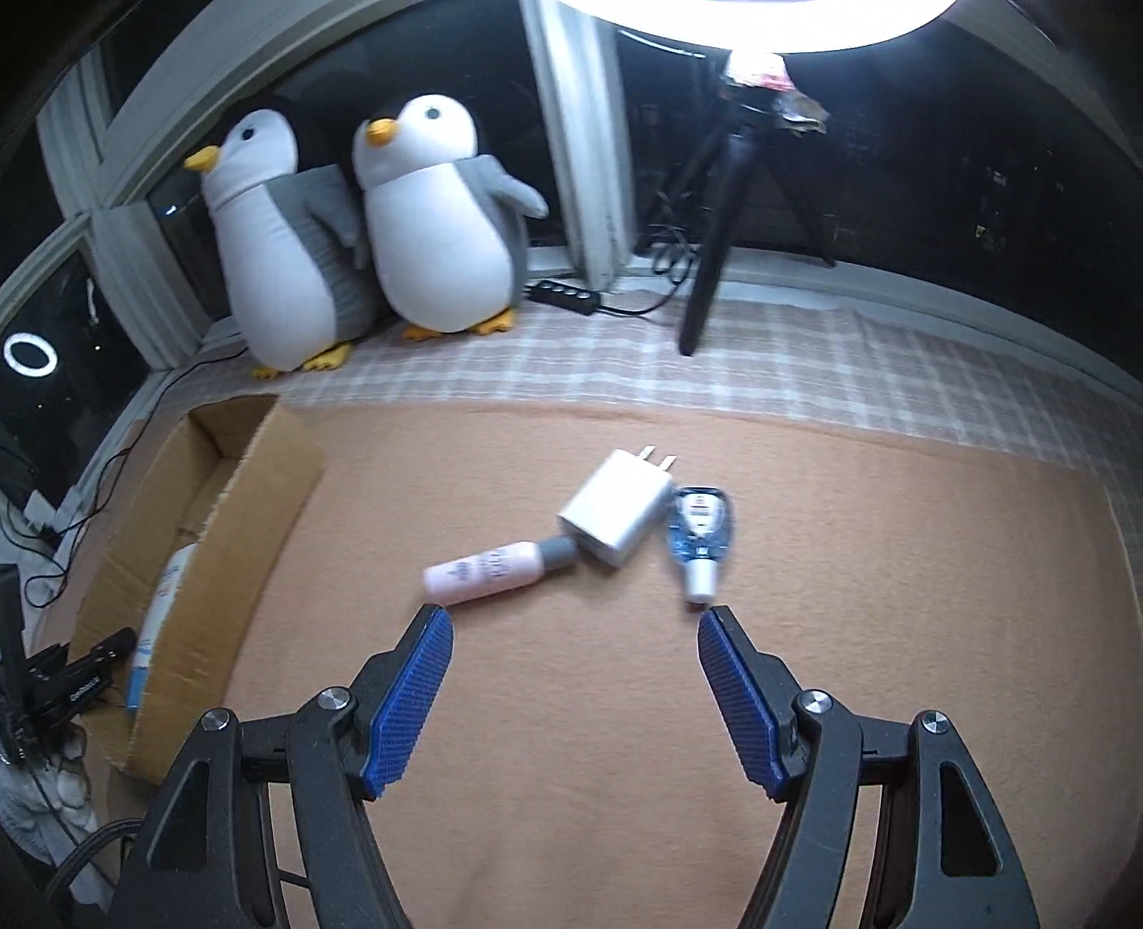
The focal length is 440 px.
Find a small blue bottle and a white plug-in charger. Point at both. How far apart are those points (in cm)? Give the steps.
Small blue bottle: pixel (700, 530), depth ≈ 19.7 cm
White plug-in charger: pixel (625, 498), depth ≈ 20.6 cm
Gap in the image plane ≈ 3.7 cm
Depth gap = 20.6 − 19.7 = 0.9 cm
Distance = √(gap in the image plane² + depth gap²) = √(3.7² + 0.9²) = 3.8 cm
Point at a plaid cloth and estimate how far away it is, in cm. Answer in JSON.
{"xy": [823, 366], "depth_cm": 27.7}
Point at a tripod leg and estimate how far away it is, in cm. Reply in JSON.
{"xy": [740, 156], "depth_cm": 20.0}
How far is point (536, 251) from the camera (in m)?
0.388
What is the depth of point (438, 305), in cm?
31.6
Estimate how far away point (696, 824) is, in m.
0.138
